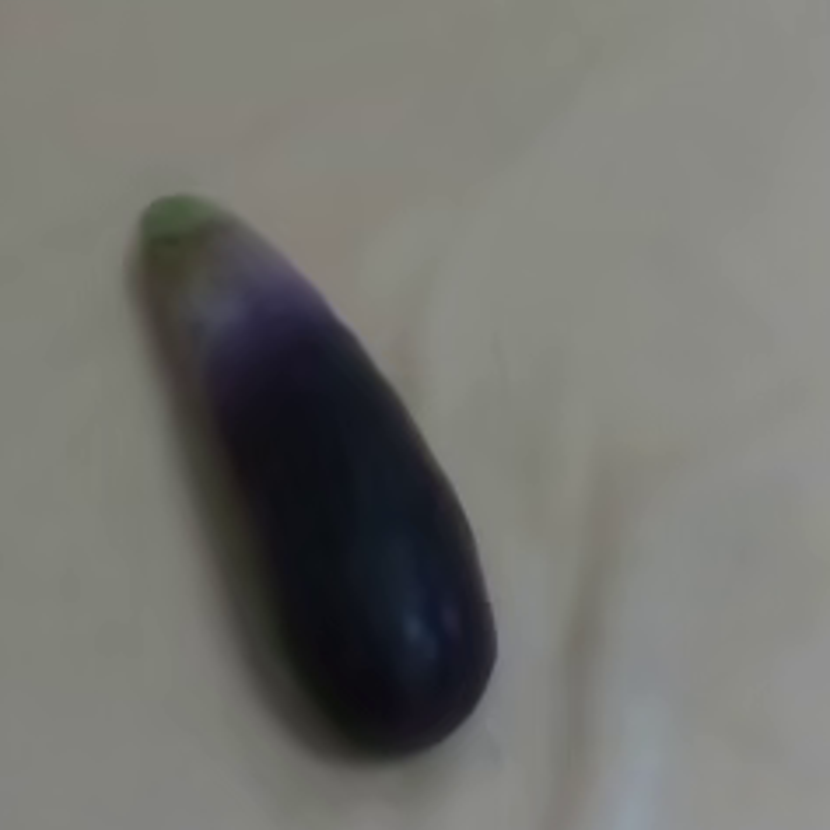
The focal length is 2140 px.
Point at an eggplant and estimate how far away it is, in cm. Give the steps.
Pixel: (358, 551)
Opposite edges: (233, 497), (416, 427)
Span in the image = sqrt((416 - 233)^2 + (497 - 427)^2) = 196 px
True span: about 4.0 cm
Distance from the camera = focal length * true span / span in the image = 2140 * 4.0 / 196 = 43.7 cm
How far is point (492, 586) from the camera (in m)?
0.44
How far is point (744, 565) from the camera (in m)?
0.44
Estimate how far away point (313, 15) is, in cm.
54.4
